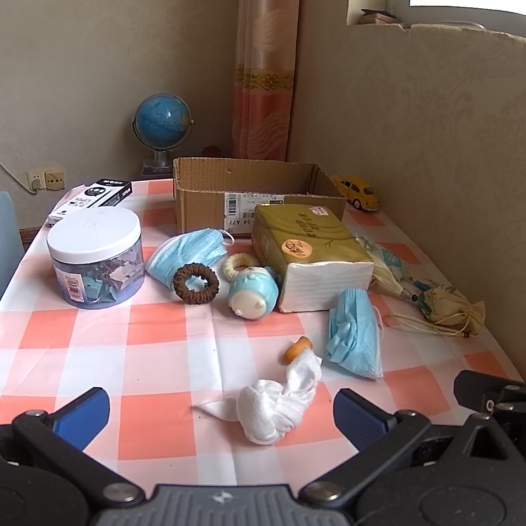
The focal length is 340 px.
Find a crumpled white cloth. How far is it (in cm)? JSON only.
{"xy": [272, 408], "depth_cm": 22.1}
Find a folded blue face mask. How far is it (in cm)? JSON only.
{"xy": [355, 339], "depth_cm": 27.0}
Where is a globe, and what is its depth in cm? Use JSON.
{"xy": [162, 125], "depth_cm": 104.9}
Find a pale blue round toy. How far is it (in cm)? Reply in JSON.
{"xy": [254, 293], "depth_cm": 30.4}
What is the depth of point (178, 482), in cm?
20.6
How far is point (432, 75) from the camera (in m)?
0.35
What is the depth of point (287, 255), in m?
0.31
